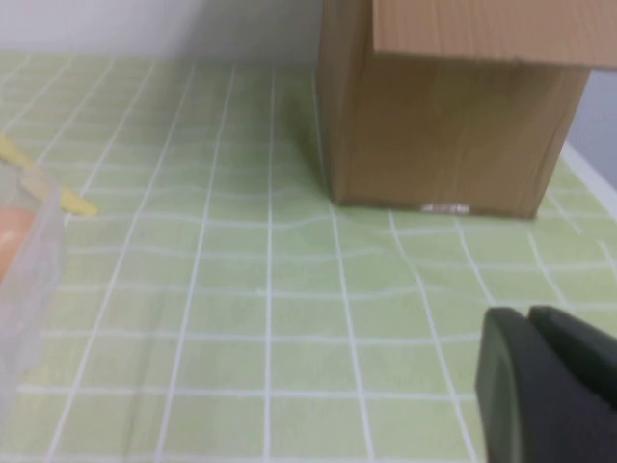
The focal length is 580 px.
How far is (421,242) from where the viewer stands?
411 mm

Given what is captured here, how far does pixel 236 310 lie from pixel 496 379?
0.249 meters

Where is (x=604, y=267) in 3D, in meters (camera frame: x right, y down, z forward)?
(0.206, 0.020, 0.398)

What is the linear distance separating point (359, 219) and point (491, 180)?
0.325 feet

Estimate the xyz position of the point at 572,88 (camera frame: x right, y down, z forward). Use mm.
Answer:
(176, -97, 381)

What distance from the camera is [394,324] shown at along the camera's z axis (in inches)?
13.35

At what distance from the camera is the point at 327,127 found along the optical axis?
19.80 inches

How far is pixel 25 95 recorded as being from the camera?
0.597 metres

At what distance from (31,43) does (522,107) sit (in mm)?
579

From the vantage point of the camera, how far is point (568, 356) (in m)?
0.092

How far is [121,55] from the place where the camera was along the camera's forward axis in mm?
707

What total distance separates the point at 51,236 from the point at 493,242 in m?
0.291

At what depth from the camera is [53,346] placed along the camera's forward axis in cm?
31.1

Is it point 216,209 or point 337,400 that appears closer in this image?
point 337,400

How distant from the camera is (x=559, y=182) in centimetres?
50.0

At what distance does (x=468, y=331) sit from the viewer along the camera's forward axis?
0.337m

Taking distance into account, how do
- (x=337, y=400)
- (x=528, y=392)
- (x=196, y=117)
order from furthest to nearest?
1. (x=196, y=117)
2. (x=337, y=400)
3. (x=528, y=392)

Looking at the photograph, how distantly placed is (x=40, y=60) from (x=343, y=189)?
1.489ft

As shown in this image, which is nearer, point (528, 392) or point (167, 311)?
point (528, 392)

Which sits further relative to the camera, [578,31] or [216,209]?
[216,209]

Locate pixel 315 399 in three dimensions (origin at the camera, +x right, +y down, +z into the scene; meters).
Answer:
(0.007, 0.081, 0.291)

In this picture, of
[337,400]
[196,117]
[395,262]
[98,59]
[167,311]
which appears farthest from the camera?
[98,59]

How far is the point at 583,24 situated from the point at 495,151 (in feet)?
0.337
